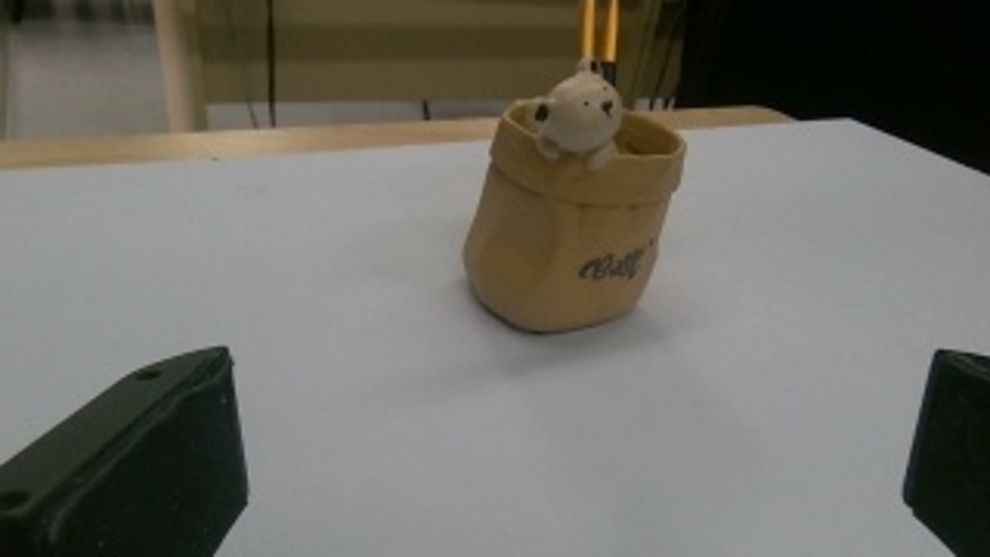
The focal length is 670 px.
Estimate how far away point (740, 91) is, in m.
1.487
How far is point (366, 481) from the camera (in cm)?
20.7
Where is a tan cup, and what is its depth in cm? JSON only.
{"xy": [561, 249], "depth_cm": 25.8}
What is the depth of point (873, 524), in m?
0.222
